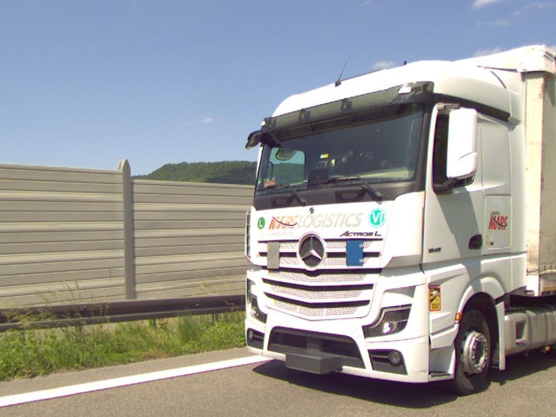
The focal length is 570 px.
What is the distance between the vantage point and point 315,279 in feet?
21.5

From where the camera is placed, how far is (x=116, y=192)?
33.5 ft

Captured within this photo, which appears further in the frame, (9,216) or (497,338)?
(9,216)

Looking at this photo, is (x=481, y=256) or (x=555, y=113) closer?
(x=481, y=256)

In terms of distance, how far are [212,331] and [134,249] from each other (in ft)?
8.55

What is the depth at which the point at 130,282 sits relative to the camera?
33.9 feet

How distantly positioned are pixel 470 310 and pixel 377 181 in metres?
1.74

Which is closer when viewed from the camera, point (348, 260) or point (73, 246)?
point (348, 260)

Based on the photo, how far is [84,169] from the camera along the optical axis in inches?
383

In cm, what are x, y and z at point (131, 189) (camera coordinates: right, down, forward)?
(-273, -34, 1043)

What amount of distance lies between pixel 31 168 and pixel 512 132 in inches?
276

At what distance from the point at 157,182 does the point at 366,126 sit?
4.53 m

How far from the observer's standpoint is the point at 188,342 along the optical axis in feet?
27.2

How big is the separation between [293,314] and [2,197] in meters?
5.15

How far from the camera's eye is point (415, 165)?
239 inches

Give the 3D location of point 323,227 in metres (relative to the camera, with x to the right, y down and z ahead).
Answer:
(0.49, 0.21, 6.52)

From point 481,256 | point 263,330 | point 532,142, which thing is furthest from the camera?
point 532,142

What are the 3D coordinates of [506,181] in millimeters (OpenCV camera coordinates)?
(2592, -278, 7074)

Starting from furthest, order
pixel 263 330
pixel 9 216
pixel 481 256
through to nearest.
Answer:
pixel 9 216, pixel 263 330, pixel 481 256

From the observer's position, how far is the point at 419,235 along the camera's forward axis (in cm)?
585

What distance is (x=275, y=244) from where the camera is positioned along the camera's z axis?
7.05m

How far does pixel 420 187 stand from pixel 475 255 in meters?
1.16

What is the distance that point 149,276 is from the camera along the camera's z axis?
1071 cm
